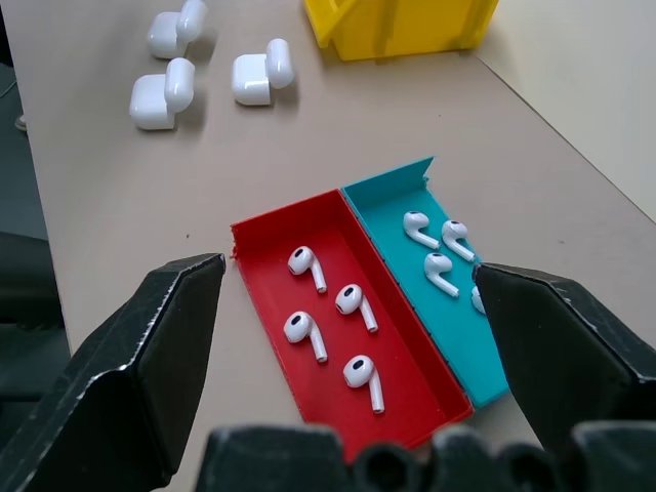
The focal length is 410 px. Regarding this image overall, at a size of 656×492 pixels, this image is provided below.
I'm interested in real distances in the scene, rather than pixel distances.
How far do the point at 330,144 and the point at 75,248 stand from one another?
18.9 cm

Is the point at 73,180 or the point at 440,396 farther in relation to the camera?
the point at 73,180

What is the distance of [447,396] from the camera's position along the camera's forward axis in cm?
20.1

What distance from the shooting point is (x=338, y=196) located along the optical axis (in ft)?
0.836

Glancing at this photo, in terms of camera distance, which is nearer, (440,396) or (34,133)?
(440,396)

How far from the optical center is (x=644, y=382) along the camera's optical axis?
0.057 metres

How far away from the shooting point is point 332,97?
1.121 feet

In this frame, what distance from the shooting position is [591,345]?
0.063 metres

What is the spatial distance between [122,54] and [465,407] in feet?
1.264

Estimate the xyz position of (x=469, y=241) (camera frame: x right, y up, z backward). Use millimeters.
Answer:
(98, 3, -269)

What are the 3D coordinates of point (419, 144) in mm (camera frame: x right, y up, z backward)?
(77, 80, -318)

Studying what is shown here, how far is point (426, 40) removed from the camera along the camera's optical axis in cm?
37.5

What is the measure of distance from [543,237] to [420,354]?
5.15 inches

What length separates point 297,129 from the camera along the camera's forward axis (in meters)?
0.319

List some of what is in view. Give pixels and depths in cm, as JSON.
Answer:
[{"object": "earbuds", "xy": [350, 299], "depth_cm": 22.9}]

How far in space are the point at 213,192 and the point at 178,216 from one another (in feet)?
0.097

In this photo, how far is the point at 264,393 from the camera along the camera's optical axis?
207 mm

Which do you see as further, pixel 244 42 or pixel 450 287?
pixel 244 42
